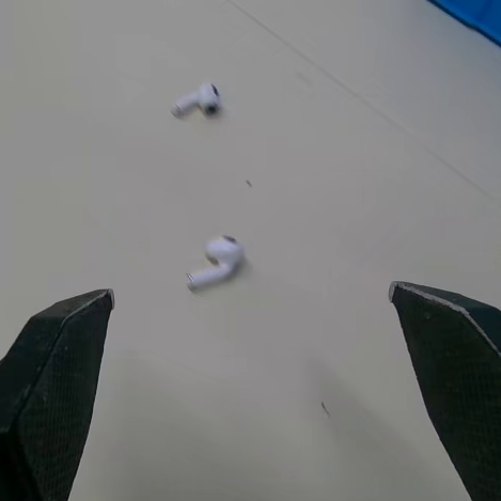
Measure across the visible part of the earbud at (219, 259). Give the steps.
True size ~ 2.8 cm
Edge pixels: (202, 287), (233, 238)
Apparent size = sqrt((233 - 202)**2 + (287 - 238)**2) = 58 px
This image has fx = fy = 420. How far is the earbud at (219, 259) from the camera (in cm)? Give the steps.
Distance from the camera = focal length * true size / apparent size = 420 * 2.8 / 58 = 20.3 cm
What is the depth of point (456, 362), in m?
0.07
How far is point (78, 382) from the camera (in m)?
0.08
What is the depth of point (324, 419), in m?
0.12
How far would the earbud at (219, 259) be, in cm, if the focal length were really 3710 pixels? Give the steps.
Distance from the camera = focal length * true size / apparent size = 3710 * 2.8 / 58 = 179.1 cm
